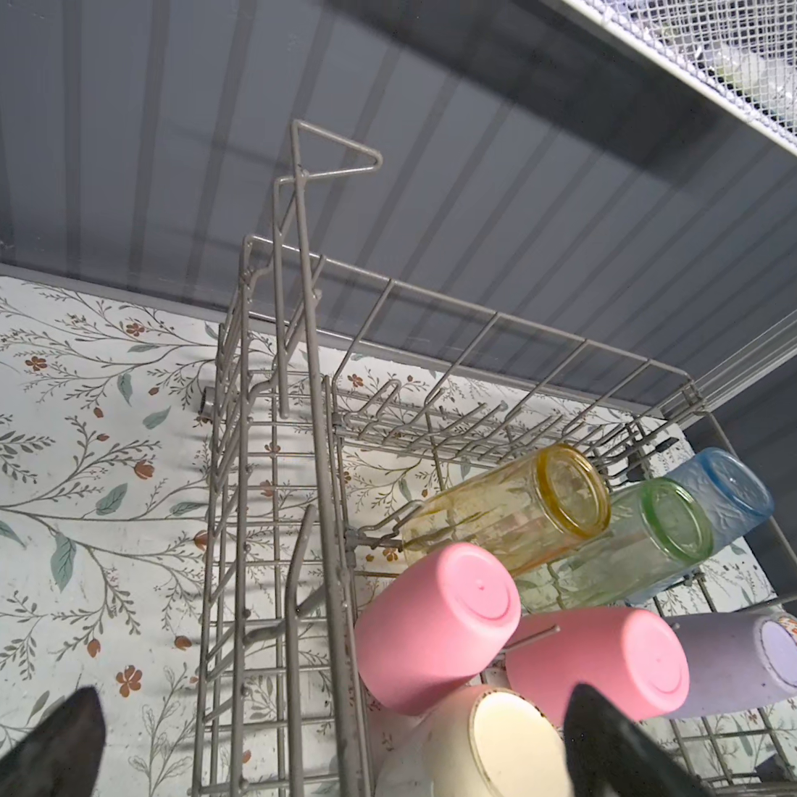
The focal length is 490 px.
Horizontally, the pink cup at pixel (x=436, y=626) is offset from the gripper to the right.
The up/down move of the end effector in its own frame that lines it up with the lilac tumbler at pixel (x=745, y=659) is 21.6 centimetres down.
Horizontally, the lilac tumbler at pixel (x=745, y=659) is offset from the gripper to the right.
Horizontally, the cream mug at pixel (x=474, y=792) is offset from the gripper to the right.
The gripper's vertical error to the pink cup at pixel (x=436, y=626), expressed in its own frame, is 13.3 centimetres down.
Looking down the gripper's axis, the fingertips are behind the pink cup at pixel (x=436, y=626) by 14.5 centimetres.
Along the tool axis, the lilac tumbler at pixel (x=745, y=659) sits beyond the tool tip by 19.0 centimetres.
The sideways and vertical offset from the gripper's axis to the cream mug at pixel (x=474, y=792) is 7.2 centimetres right and 17.0 centimetres down.
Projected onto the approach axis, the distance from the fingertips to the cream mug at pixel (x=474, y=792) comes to 8.0 centimetres.
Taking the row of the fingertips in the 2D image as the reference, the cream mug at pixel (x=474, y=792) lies below it.
